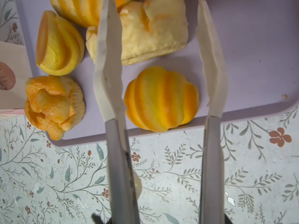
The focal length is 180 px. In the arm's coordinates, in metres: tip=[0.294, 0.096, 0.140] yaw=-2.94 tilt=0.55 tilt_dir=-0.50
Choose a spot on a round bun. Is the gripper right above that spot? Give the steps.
Round bun: pixel (59, 43)
Where the gripper would land: (214, 153)
Error right in the picture ≈ -0.169 m
Error up in the picture ≈ 0.120 m
Picture right, in the arm's axes = (cos(yaw), sin(yaw)) = (cos(-2.94), sin(-2.94)) = (-0.980, -0.200)
Picture up, in the arm's axes = (-sin(yaw), cos(yaw)) = (0.200, -0.980)
Move = error right · picture right + error up · picture up = -0.169 · (-0.980, -0.200) + 0.120 · (0.200, -0.980) = (0.190, -0.084) m
Target = tip + move = (0.294, 0.096) + (0.190, -0.084) = (0.484, 0.012) m
Length of the move = √(0.190² + (-0.084)²) = 0.208 m
Lined up (within 0.02 m)? 0.208 ≥ 0.02, so no
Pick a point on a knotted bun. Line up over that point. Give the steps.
Knotted bun: pixel (54, 104)
Where the gripper would land: (214, 153)
Error right in the picture ≈ -0.205 m
Error up in the picture ≈ 0.053 m
Picture right, in the arm's axes = (cos(yaw), sin(yaw)) = (cos(-2.94), sin(-2.94)) = (-0.980, -0.200)
Picture up, in the arm's axes = (-sin(yaw), cos(yaw)) = (0.200, -0.980)
Move = error right · picture right + error up · picture up = -0.205 · (-0.980, -0.200) + 0.053 · (0.200, -0.980) = (0.211, -0.011) m
Target = tip + move = (0.294, 0.096) + (0.211, -0.011) = (0.505, 0.085) m
Length of the move = √(0.211² + (-0.011)²) = 0.211 m
Lined up already (within 0.02 m)? 0.211 ≥ 0.02, so no
